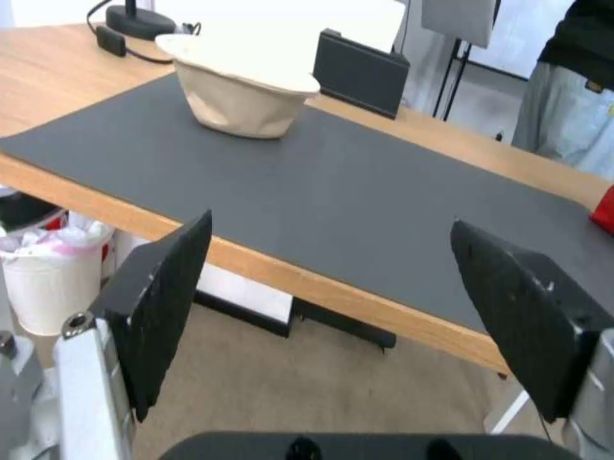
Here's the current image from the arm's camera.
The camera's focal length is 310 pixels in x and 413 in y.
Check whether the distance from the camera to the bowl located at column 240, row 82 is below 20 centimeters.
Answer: No.
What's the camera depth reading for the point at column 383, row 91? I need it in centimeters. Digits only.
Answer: 68.2
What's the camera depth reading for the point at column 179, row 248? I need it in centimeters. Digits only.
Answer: 10.3
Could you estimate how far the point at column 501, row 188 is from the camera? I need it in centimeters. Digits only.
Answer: 54.8
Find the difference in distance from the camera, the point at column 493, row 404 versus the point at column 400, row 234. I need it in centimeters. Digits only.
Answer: 92.6
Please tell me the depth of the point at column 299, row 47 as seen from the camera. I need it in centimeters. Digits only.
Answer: 83.3
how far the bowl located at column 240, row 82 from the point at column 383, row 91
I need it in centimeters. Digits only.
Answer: 41.3
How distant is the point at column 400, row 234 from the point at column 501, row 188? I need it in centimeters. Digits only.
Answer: 30.9
